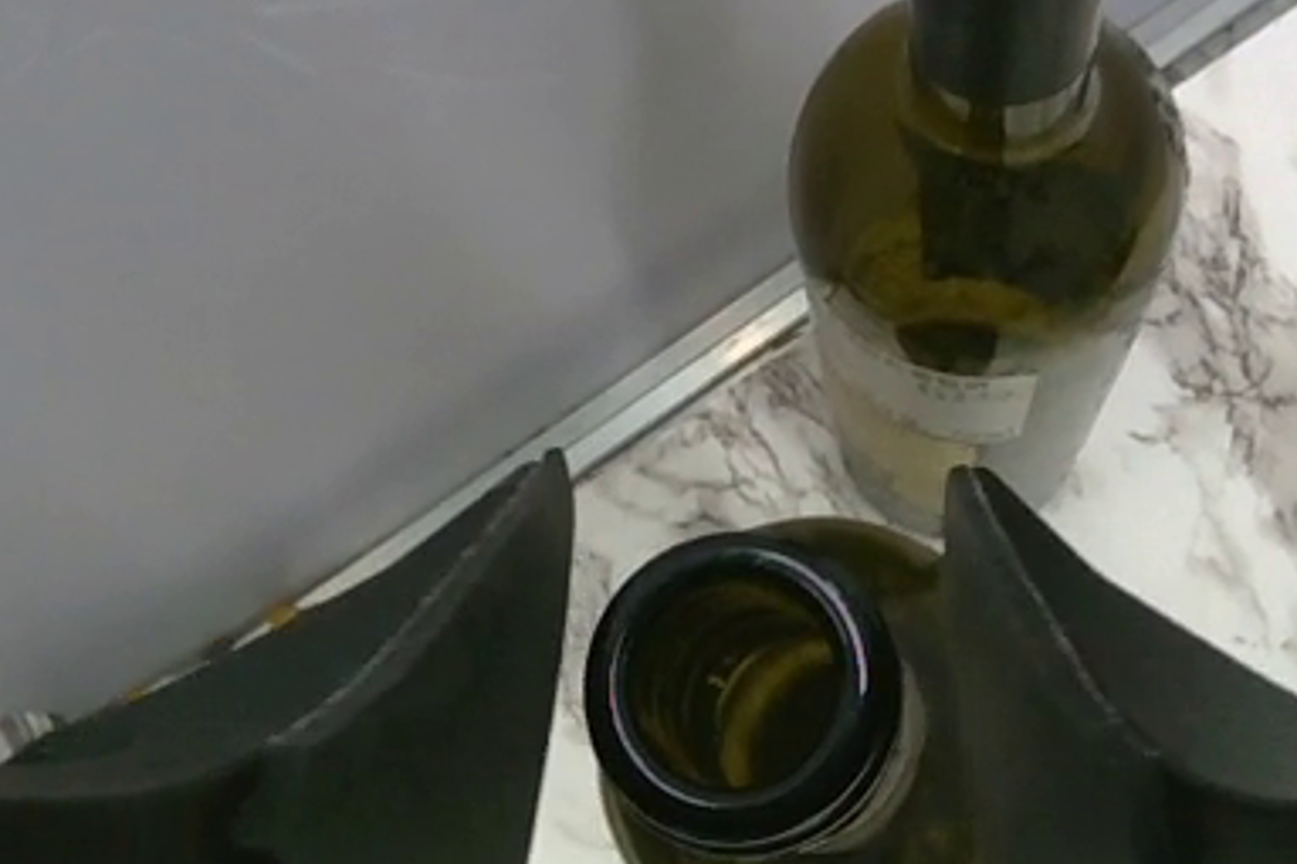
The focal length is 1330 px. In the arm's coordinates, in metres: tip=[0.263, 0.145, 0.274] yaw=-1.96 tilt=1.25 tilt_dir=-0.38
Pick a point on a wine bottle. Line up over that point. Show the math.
Wine bottle: at (739, 692)
Spot straight below the gripper: (837, 714)
Gap right in the picture ≈ 0.001 m
Gap up in the picture ≈ -0.023 m
Picture right, in the arm's axes = (cos(yaw), sin(yaw)) = (cos(-1.96), sin(-1.96)) = (-0.379, -0.925)
Picture up, in the arm's axes = (-sin(yaw), cos(yaw)) = (0.925, -0.379)
Move = gap right × picture right + gap up × picture up = 0.001 × (-0.379, -0.925) + (-0.023) × (0.925, -0.379) = (-0.022, 0.008) m
Target = tip + move = (0.263, 0.145) + (-0.022, 0.008) = (0.241, 0.153) m
Distance to move = √((-0.022)² + 0.008²) = 0.023 m
Lined up before the move (within 0.02 m)? 0.023 ≥ 0.02, so no
